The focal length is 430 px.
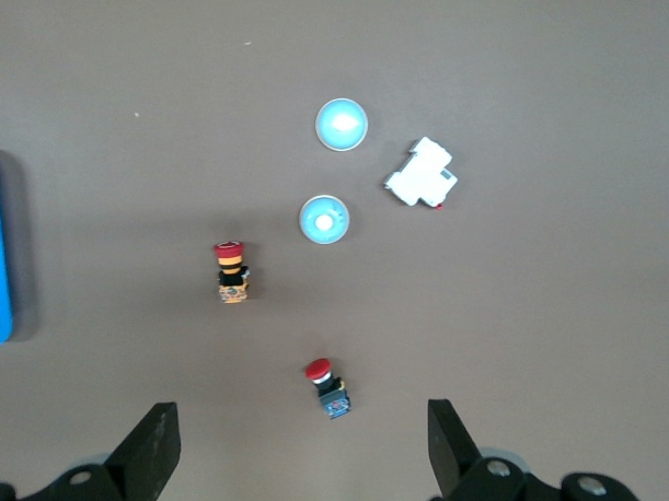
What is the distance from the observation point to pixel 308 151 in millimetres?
548

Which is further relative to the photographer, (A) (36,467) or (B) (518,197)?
(A) (36,467)

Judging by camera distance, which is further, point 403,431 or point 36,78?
point 403,431

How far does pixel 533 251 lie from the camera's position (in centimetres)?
57.2

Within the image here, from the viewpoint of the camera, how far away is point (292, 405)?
0.612 m

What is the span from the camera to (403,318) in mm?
589

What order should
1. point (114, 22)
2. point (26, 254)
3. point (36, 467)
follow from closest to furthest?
point (114, 22), point (26, 254), point (36, 467)

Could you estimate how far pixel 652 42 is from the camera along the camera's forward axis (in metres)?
0.523

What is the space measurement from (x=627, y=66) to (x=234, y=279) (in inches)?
22.17

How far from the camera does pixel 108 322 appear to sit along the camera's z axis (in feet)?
1.923

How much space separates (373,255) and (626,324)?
37.1cm

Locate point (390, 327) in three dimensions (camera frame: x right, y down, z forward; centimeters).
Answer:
(7.8, 10.8, 59.1)

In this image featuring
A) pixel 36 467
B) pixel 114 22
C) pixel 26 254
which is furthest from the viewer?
pixel 36 467

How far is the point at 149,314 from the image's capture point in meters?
0.585

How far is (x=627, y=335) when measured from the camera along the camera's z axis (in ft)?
1.952

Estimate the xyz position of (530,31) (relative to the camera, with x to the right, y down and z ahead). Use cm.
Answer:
(24.1, -27.0, 52.1)

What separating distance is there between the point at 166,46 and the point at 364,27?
0.245 meters

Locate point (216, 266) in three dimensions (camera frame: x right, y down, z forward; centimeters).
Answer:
(-16.0, 2.2, 57.3)

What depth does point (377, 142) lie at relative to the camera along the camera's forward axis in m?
0.547

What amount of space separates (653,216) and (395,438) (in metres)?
0.469

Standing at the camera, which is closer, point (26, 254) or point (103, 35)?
point (103, 35)

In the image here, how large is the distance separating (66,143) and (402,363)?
538 millimetres

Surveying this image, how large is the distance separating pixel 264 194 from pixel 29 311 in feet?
1.221
